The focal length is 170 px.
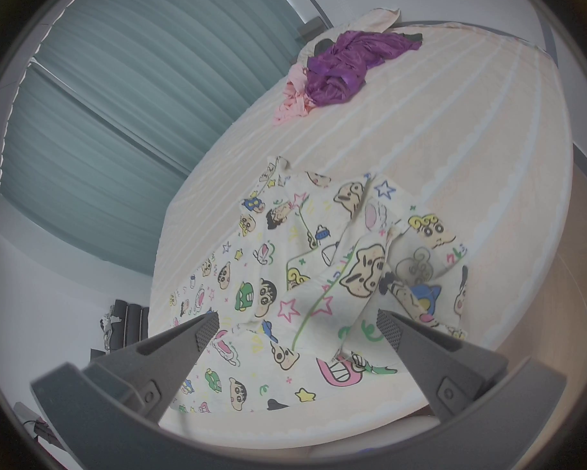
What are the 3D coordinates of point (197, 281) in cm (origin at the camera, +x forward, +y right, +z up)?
(36.6, -23.4, -11.4)

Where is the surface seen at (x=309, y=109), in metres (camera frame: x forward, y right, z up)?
(0.398, 0.044, 0.351)

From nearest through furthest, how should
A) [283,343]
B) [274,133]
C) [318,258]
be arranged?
[283,343] → [318,258] → [274,133]

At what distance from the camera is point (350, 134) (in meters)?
0.271

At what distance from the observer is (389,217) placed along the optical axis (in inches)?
6.80

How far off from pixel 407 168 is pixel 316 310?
0.205 meters

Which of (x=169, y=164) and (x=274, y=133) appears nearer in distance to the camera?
(x=274, y=133)

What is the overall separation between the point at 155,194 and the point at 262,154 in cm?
159.0

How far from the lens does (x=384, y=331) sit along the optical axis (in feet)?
0.275

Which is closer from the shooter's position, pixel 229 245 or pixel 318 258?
pixel 318 258

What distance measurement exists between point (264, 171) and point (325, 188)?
223 millimetres

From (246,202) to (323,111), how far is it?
30.3 centimetres

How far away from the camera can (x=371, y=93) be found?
11.28 inches

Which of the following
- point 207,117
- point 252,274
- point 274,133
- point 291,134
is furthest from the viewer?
point 207,117

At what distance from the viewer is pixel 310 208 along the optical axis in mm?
212

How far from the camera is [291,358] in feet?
0.513

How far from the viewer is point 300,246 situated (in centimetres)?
22.4

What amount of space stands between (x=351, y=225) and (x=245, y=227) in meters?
0.215

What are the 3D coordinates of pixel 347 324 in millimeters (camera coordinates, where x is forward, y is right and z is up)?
(128, 46, -76)

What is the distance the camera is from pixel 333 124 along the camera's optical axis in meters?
0.313

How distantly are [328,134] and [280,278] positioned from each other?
294 mm

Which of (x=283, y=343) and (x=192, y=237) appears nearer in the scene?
(x=283, y=343)

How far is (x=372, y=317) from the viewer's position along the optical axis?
0.123 metres
